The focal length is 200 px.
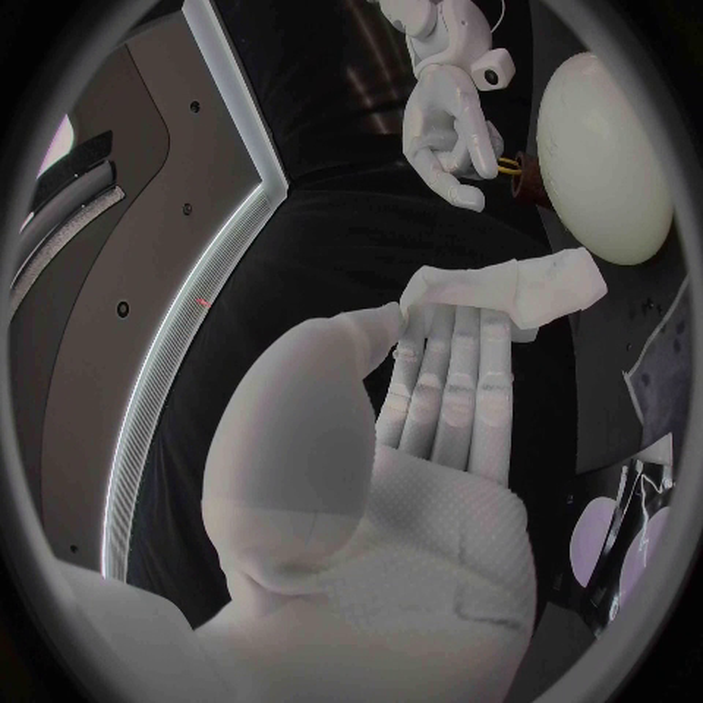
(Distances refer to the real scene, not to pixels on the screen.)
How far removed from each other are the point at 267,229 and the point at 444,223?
3.561ft

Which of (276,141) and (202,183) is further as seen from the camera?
(276,141)

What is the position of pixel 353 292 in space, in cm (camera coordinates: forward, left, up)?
(76.2, 0.3, 18.9)

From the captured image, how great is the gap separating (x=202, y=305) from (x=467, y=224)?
1.449m

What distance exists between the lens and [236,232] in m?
1.053

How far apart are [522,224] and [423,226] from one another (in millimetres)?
469

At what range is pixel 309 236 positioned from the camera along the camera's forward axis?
98.6cm

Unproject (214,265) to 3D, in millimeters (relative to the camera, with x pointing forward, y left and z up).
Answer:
(987, 844, 421)

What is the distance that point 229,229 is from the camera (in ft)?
3.305

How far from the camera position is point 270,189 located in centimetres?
117.3

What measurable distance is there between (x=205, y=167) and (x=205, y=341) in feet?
2.707

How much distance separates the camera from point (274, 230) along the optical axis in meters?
1.130

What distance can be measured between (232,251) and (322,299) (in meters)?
0.776

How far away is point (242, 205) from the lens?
103.4cm

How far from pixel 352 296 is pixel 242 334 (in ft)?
1.764

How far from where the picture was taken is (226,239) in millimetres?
1009

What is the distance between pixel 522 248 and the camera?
622 millimetres

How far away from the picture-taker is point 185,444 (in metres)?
0.703

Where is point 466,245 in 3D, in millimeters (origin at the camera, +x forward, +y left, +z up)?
(700, -461, 355)

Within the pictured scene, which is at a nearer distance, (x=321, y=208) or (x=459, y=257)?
(x=459, y=257)
